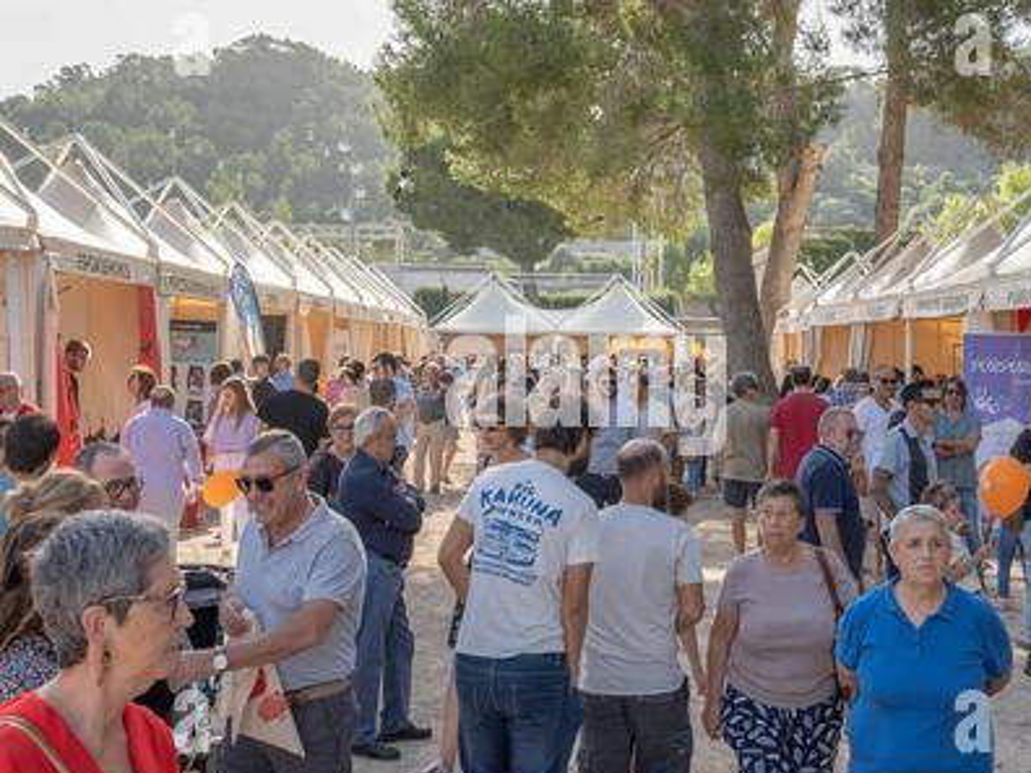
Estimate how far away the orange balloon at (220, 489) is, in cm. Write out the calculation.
Endpoints: (220, 471), (220, 508)
Physical size ≈ 23.0 cm
Apparent size = 508 - 471 = 37 px
Focal length ≈ 1330 px
Distance = focal length * physical size / apparent size = 1330 * 23.0 / 37 = 826.8 cm
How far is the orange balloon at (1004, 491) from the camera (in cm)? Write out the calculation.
Endpoints: (1004, 455), (1004, 520)
Physical size ≈ 35.6 cm
Apparent size = 520 - 455 = 65 px
Distance = focal length * physical size / apparent size = 1330 * 35.6 / 65 = 728.4 cm
